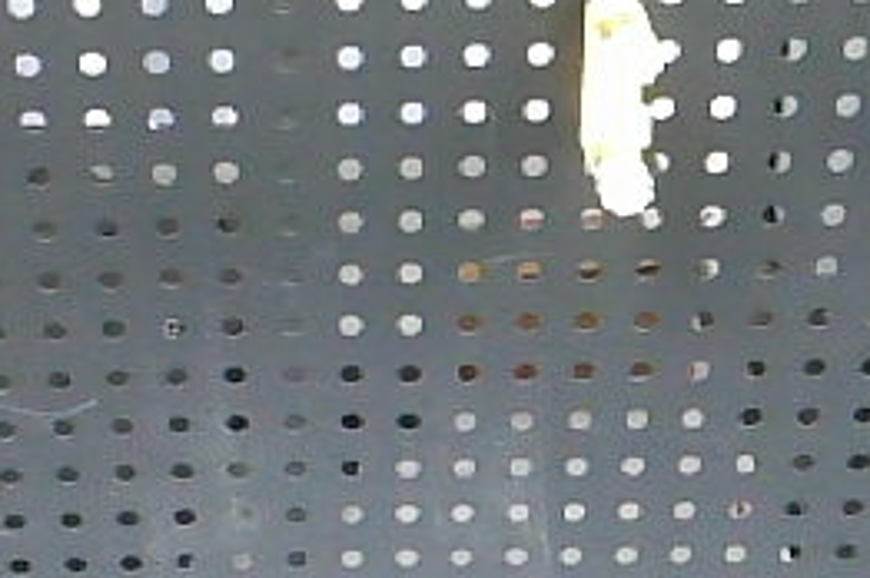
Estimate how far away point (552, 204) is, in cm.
42.4
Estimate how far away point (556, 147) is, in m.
0.416
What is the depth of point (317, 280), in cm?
43.4
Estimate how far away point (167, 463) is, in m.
0.456
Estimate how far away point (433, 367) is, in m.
0.445
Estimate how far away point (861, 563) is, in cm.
48.0
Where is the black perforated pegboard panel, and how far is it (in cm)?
(71, 117), 40.8 cm
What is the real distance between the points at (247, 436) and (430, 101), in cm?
11.2
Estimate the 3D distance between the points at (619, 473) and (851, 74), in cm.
13.0
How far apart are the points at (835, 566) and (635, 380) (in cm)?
9.3
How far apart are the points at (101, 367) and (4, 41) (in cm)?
9.7
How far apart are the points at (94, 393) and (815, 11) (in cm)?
21.5
